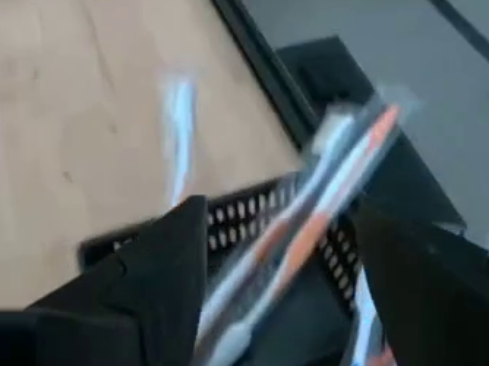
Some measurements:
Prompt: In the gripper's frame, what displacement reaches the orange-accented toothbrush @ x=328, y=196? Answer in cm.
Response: Right by 4.3 centimeters, down by 7.5 centimeters, forward by 14.8 centimeters

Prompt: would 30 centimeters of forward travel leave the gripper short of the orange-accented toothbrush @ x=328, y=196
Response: No

